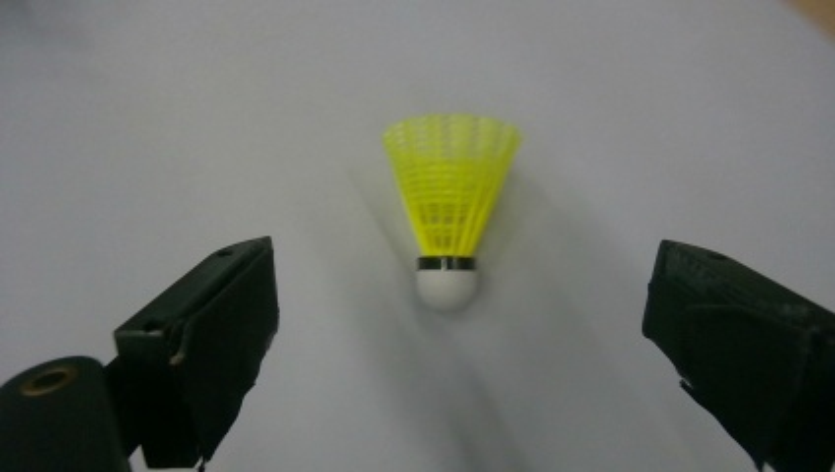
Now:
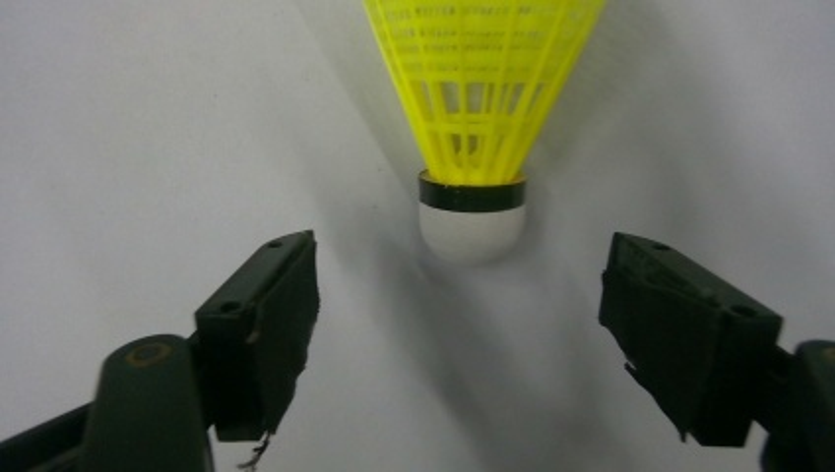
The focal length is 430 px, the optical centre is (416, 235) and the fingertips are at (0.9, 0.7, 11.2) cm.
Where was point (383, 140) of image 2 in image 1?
[394, 247]
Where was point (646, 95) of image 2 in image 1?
[541, 226]
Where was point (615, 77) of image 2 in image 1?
[522, 217]
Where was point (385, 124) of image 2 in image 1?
[396, 238]
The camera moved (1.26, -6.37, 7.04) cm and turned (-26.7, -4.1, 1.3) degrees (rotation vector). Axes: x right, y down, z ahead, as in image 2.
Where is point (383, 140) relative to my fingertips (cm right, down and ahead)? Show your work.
Match in image 1: (394, 247)
Lens distortion: small
With the camera's turn undone = (394, 247) rotated by (26.7, 4.1, -1.3) degrees = (423, 34)
Disparity in y = 34 - 140 = -106 px
Pixels from centre = 34 - 235 = -201 px
Depth = (focal length * move down - pixels from centre * move ahead) / disparity = (430 * (-6.37) - (-201) * 7.04) / (-106) = (-2739.1 - (-1415.04)) / (-106) = -1324.06 / (-106) = 12.5 cm
Right of the camera = (x - centre x) * depth / focal length = (383 - 416) * 12.5 / 430 = -1.0 cm
Down from the camera = (y - centre y) * depth / focal length = (140 - 235) * 12.5 / 430 = -2.8 cm
Offset = (right, down, depth) - fingertips = (-1.0, -2.8, 12.5) - (0.9, 0.7, 11.2) = (-1.9, -3.5, 1.3) cm
Is that point where the fingertips would close? no
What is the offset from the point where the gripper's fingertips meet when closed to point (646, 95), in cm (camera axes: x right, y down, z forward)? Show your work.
Match in image 1: (541, 226)
Lens distortion: small
With the camera's turn undone = (541, 226) rotated by (26.7, 4.1, -1.3) degrees = (592, 0)
Disparity in y = 0 - 95 = -95 px
Pixels from centre = 0 - 235 = -235 px
Depth = (focal length * move down - pixels from centre * move ahead) / disparity = (430 * (-6.37) - (-235) * 7.04) / (-95) = (-2739.1 - (-1654.4)) / (-95) = -1084.7 / (-95) = 11.4 cm
Right of the camera = (x - centre x) * depth / focal length = (646 - 416) * 11.4 / 430 = 6.1 cm
Down from the camera = (y - centre y) * depth / focal length = (95 - 235) * 11.4 / 430 = -3.7 cm
Offset = (right, down, depth) - fingertips = (6.1, -3.7, 11.4) - (0.9, 0.7, 11.2) = (5.2, -4.4, 0.2) cm
Is that point where the fingertips would close? no
